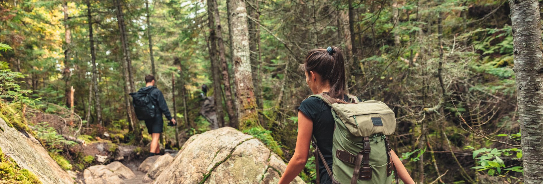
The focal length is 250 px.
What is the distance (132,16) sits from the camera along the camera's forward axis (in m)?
10.9

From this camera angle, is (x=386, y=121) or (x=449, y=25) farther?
(x=449, y=25)

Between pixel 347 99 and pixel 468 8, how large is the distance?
40.7ft

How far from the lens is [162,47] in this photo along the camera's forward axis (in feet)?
62.0

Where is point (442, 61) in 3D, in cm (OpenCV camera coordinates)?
(413, -75, 594)

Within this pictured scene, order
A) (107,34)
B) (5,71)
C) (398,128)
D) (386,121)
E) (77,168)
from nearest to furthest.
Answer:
(386,121), (5,71), (77,168), (398,128), (107,34)

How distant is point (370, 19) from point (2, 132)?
29.8 ft

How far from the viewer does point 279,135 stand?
6.71 metres

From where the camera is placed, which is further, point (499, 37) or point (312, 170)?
point (499, 37)

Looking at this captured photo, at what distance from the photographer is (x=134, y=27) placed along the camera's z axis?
1140 cm

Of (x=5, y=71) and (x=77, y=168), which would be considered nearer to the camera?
(x=5, y=71)

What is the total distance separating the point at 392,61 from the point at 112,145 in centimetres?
878

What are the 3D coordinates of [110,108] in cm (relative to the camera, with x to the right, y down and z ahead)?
(-982, 101, 1505)

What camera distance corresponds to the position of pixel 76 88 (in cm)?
1233

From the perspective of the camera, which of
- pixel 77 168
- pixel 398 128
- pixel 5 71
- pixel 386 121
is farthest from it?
pixel 398 128

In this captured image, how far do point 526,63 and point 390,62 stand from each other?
4295 mm

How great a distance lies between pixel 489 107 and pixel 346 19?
5823 mm

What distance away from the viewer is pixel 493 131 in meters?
8.18

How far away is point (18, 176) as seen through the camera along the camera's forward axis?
1999 mm

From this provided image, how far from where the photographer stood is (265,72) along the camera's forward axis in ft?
56.0

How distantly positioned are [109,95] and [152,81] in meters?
10.4

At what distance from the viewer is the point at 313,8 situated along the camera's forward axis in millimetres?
6172

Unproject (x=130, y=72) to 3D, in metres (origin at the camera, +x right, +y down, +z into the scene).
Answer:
(-5.24, -0.74, 9.13)
